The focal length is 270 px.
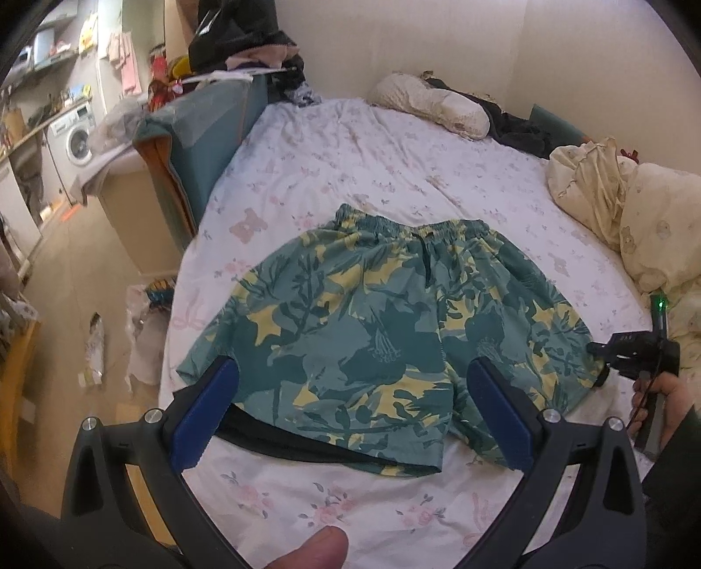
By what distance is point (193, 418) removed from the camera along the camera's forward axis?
0.07 metres

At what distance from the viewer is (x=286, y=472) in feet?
0.66

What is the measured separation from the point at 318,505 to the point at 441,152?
34.54 inches

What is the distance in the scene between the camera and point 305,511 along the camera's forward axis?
0.582ft

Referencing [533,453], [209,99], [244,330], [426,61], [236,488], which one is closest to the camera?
[533,453]

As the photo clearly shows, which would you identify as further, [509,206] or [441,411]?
[509,206]

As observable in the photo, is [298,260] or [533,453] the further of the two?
[298,260]

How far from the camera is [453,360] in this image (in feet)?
0.95

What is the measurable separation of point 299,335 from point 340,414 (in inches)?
4.08

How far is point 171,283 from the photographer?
26.80 inches

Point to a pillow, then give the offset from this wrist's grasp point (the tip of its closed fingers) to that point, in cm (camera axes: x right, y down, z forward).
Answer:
[433, 104], offset (35.8, -80.6, 81.8)

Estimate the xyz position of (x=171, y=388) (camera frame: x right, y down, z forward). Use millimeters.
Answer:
(-198, 118, 234)

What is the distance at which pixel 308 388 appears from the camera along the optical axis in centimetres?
26.1

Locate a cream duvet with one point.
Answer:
(635, 218)

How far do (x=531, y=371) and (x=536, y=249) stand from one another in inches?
11.35

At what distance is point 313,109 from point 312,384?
1.07 metres

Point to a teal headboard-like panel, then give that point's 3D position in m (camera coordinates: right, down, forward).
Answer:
(192, 145), at (-0.233, -0.202, 0.309)

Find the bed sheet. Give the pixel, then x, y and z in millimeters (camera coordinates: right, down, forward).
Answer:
(350, 145), at (-1, -384, 686)

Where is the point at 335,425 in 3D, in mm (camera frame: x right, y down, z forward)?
(-15, 138, 234)

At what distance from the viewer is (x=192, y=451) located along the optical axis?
63 millimetres

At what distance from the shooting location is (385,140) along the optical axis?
74.2 centimetres
